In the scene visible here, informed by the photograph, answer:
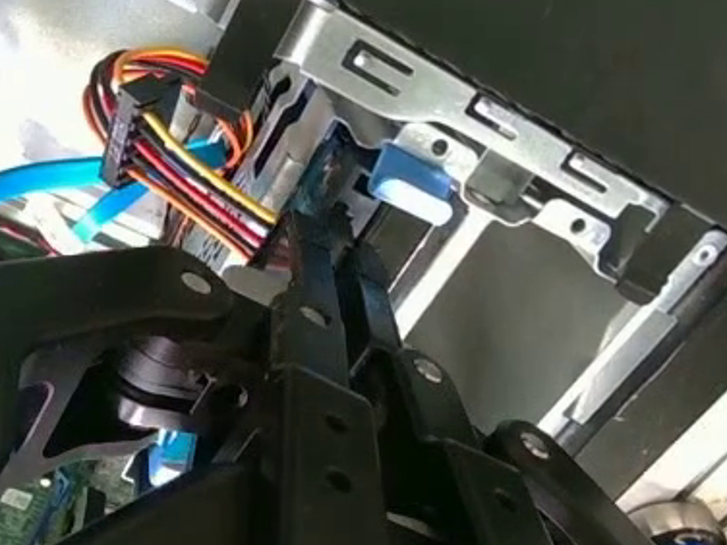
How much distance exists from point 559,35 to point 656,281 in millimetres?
58

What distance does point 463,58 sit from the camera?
5.09 inches

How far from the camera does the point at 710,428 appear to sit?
429 mm

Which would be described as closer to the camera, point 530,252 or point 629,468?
point 629,468

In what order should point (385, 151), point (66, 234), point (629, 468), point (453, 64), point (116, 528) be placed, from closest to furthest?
point (116, 528), point (453, 64), point (385, 151), point (629, 468), point (66, 234)

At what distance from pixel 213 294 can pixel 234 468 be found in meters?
0.032

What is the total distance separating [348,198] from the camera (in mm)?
161

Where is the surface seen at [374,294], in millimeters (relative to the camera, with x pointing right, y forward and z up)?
(2, 144, -4)

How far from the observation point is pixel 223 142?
209 millimetres

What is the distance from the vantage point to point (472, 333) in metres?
0.263

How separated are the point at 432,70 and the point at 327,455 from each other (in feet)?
0.248

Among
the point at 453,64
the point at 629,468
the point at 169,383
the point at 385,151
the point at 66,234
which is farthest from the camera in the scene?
the point at 66,234

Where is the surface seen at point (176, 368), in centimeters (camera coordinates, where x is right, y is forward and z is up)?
(-2.6, 10.5, -1.3)

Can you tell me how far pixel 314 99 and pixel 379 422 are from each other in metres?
0.084

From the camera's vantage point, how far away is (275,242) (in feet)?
0.486

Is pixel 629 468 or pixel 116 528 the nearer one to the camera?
pixel 116 528

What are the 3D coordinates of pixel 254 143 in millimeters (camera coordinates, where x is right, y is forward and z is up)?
(-29, 205, 34)

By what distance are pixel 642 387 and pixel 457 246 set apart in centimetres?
5.0

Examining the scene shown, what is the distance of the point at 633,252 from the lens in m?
0.162

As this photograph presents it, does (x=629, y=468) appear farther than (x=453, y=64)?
Yes

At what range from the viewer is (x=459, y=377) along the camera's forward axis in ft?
0.855

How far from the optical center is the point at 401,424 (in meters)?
0.116

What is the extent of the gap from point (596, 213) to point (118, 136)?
0.321ft
